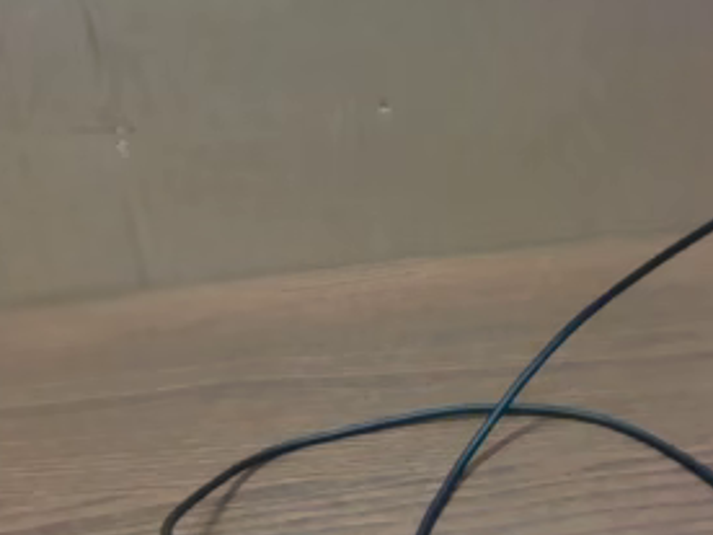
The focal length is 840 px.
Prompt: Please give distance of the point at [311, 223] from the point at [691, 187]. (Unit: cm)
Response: about 27.1 cm

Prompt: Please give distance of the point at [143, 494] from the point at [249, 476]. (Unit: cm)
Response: about 5.4 cm

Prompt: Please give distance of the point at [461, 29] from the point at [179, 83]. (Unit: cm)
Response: about 19.7 cm

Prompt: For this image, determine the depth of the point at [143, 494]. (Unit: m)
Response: about 0.407 m

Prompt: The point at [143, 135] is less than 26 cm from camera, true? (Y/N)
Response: N

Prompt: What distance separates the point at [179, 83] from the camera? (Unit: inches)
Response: about 23.2 in

